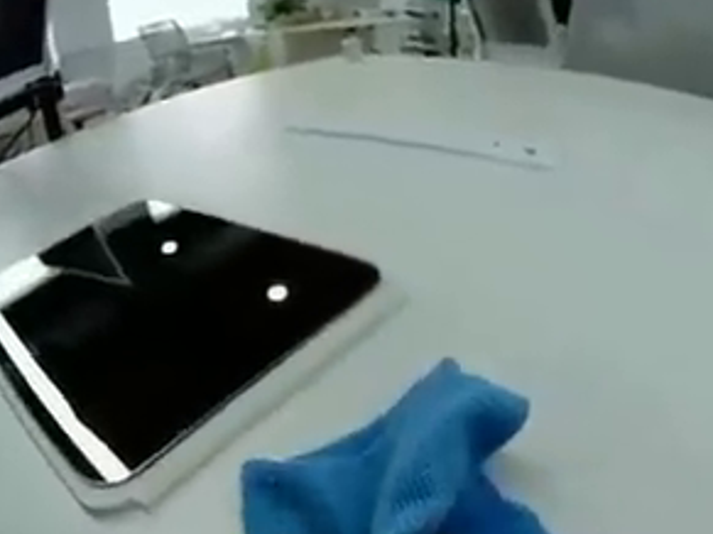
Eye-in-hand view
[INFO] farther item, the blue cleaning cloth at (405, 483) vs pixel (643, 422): Pixel (643, 422).
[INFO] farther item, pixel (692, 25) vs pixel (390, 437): Pixel (692, 25).
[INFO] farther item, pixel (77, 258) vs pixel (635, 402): Pixel (77, 258).
